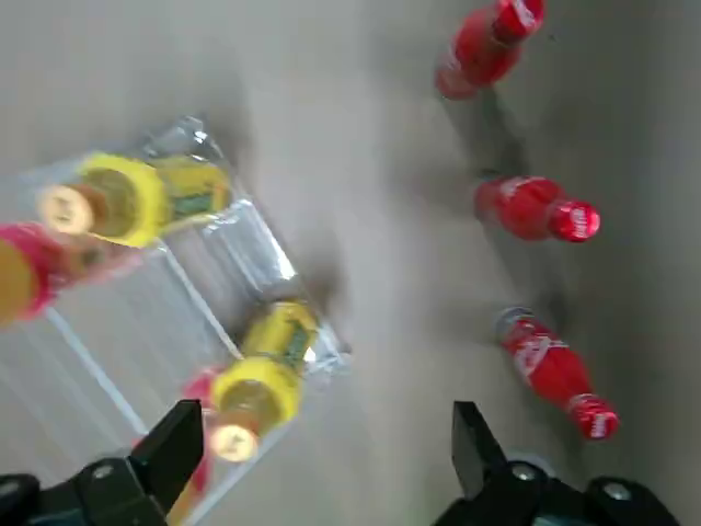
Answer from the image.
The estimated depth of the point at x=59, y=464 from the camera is 56.3 centimetres.
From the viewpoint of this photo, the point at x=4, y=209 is 47.9 centimetres away.
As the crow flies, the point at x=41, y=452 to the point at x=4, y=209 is 32.1 centimetres.
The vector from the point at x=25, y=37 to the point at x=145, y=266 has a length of 25.9 centimetres.
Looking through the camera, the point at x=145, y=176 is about 29.3 centimetres away.
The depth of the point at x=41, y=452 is 55.9 centimetres.
